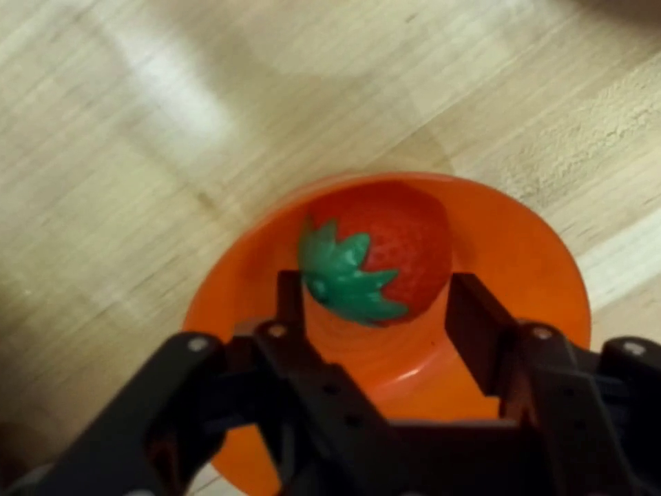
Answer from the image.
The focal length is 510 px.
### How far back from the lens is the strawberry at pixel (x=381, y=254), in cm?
14.7

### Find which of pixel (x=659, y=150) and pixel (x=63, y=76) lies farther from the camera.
pixel (x=659, y=150)

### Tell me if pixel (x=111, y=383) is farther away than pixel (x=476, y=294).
Yep.

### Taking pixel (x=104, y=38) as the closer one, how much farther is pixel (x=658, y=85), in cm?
3.1

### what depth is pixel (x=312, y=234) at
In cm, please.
15.8

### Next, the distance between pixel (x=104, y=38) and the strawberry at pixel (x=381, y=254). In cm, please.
10.3

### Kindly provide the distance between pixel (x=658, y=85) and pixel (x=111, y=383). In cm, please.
22.0

